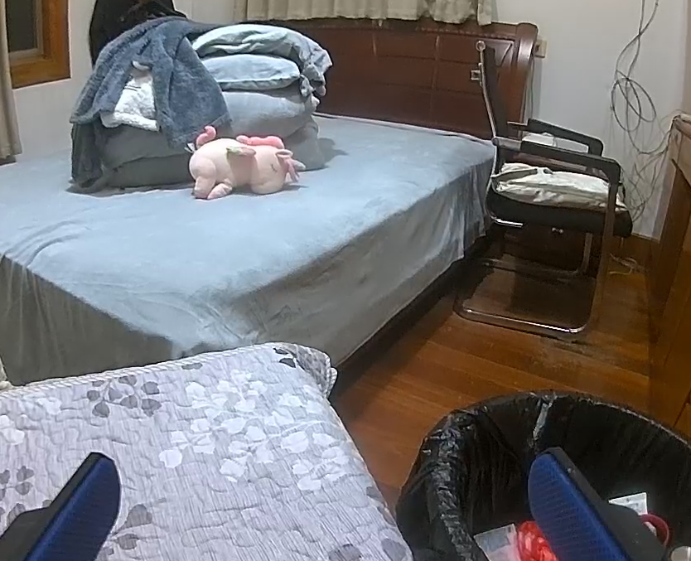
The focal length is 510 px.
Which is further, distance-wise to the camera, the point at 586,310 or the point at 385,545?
the point at 586,310

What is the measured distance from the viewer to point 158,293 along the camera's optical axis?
0.82 metres

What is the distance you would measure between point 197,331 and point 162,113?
86.7cm

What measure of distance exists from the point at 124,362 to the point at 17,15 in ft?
8.08

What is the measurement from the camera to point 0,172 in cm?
165.7

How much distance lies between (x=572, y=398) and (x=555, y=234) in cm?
173.0

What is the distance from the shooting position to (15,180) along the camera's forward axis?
1.55 meters

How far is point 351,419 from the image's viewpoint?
1.23 metres

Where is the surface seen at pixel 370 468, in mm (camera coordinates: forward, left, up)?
(1087, -59, -422)

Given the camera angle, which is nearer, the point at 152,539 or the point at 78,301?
the point at 152,539

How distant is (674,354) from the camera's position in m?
1.16

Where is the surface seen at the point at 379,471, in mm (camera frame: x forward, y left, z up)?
(1083, -78, -426)

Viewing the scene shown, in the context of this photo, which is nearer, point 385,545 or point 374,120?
point 385,545

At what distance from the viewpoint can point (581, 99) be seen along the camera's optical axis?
2134 millimetres

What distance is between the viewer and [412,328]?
163.9cm

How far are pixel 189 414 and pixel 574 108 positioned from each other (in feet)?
7.55

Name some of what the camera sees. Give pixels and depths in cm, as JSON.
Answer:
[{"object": "trash bin", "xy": [490, 466], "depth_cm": 46.6}, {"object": "pink plush toy", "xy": [246, 165], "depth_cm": 133.2}, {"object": "black chair", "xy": [561, 209], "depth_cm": 146.4}, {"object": "blue cover", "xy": [225, 242], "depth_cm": 101.1}]

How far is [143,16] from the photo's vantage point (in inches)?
95.91
